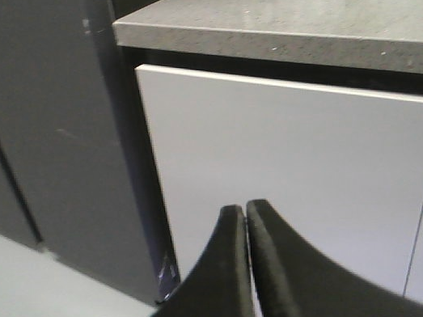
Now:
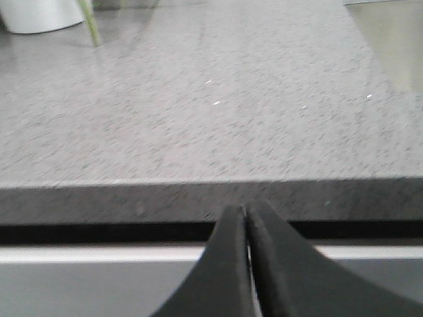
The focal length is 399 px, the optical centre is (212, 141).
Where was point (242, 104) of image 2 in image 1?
out of view
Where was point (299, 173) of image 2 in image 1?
out of view
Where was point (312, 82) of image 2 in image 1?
out of view
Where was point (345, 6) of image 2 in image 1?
out of view
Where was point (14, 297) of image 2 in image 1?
[300, 115]
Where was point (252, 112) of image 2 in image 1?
out of view
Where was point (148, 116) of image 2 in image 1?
[413, 15]
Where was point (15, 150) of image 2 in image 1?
[327, 23]
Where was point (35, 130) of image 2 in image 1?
[335, 16]
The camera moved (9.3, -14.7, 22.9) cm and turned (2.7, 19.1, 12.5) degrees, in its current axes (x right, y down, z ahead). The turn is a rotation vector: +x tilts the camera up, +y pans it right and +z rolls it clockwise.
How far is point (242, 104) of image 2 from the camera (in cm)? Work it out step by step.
In image 1: out of view, so can't triangulate
Depth ≈ 34.7 cm
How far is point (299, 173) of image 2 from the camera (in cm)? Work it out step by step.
In image 1: out of view, so can't triangulate
Depth ≈ 26.2 cm
